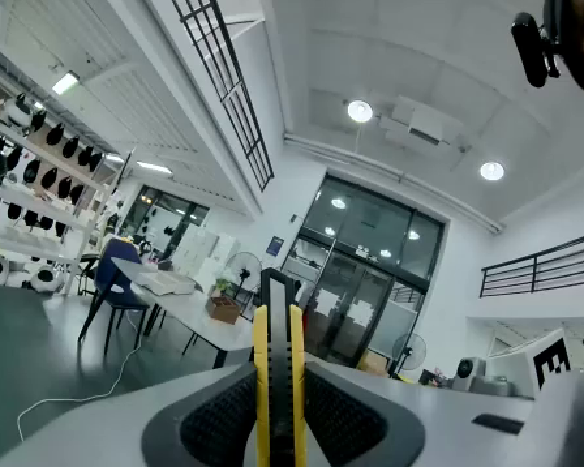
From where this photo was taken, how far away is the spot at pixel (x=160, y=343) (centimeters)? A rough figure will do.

In this image, the depth of the spot at pixel (x=160, y=343) is roughly 156 centimeters.

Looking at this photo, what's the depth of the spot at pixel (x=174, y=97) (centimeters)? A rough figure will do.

The z-distance from the camera to the spot at pixel (x=174, y=97) is 177 centimeters.

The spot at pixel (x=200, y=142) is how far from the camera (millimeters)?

From the viewpoint of this photo, the spot at pixel (x=200, y=142) is 2518 millimeters away.

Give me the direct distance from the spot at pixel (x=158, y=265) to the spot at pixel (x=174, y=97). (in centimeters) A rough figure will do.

The segment joining the spot at pixel (x=158, y=265) and the spot at pixel (x=174, y=97) has a length of 344 centimeters.

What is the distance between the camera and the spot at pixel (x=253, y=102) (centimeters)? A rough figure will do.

Seen from the camera, the spot at pixel (x=253, y=102) lies at a depth of 338 centimeters.

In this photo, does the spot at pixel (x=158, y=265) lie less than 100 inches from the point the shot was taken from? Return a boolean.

false

